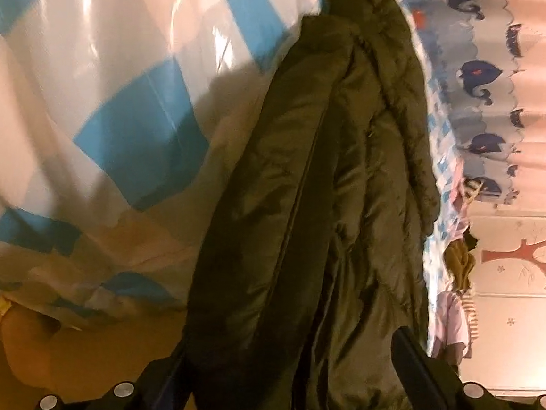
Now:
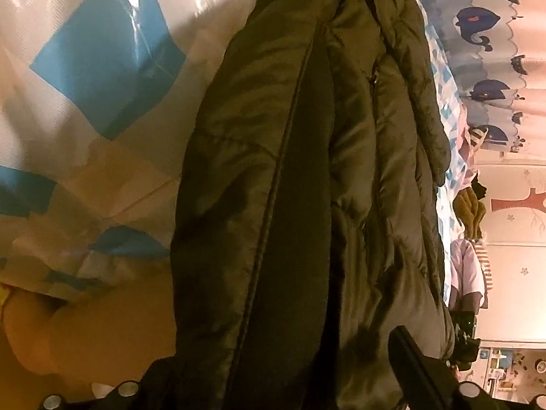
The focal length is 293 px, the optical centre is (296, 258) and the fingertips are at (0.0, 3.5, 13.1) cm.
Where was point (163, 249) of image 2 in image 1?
[168, 296]
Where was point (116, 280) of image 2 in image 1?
[121, 315]
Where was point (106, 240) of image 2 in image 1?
[117, 281]
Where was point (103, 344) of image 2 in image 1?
[102, 370]
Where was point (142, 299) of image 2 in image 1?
[143, 334]
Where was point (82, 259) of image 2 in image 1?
[91, 292]
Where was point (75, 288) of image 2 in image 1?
[79, 315]
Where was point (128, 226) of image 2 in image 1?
[140, 274]
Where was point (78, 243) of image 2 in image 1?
[90, 280]
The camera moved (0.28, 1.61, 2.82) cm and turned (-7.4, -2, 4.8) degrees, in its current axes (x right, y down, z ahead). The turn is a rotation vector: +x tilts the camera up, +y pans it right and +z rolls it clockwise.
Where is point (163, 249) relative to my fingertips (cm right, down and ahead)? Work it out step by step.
Match in image 1: (168, 296)
Lens distortion: small
Corrected for the turn = (168, 296) rotated by (7.4, 2, -4.8) degrees = (183, 268)
Shift in x = 183 - 163 = 20 px
Pixels from centre = 183 - 296 = -113 px
Depth = (focal length · move right - pixels from centre · move ahead) / shift = (293 · 0.28 - (-113) · 2.82) / 20 = (82.04 - (-318.66)) / 20 = 400.7 / 20 = 20.0 cm
Right of the camera ≈ -9.8 cm
Down from the camera ≈ -0.7 cm
Offset = (right, down, depth) - fingertips = (-9.8, -0.7, 20.0) - (0.0, 3.5, 13.1) = (-9.8, -4.2, 6.9) cm
Between the fingers? no
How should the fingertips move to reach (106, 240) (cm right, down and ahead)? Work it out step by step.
Match in image 1: (117, 281)
Lens distortion: too large to triangulate
Depth ≈ 16.8 cm
Right of the camera ≈ -12.9 cm
Down from the camera ≈ -1.2 cm
Offset = (right, down, depth) - fingertips = (-12.9, -1.2, 16.8) - (0.0, 3.5, 13.1) = (-12.9, -4.7, 3.7) cm
Between the fingers? no
